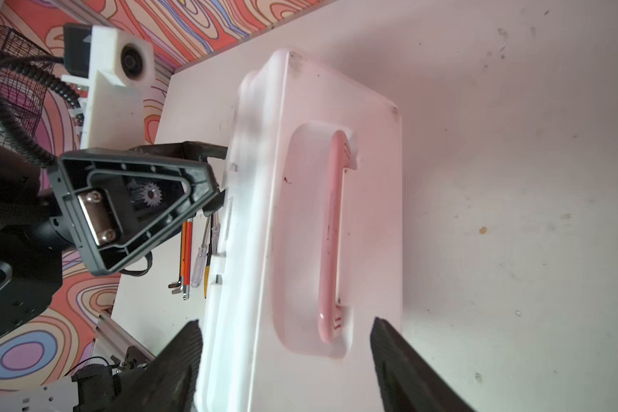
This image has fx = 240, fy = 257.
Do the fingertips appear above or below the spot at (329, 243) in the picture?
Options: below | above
below
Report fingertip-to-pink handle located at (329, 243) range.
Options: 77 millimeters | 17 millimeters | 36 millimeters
77 millimeters
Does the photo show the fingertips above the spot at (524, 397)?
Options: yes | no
yes
